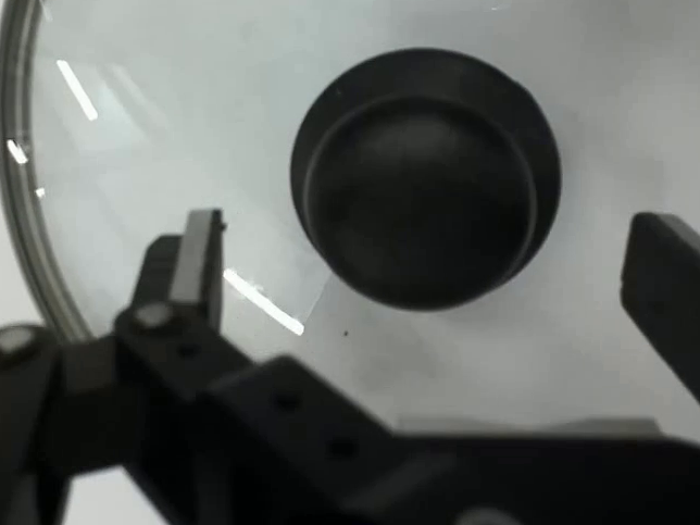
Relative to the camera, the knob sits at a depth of 16 cm.
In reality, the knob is 6 cm wide.
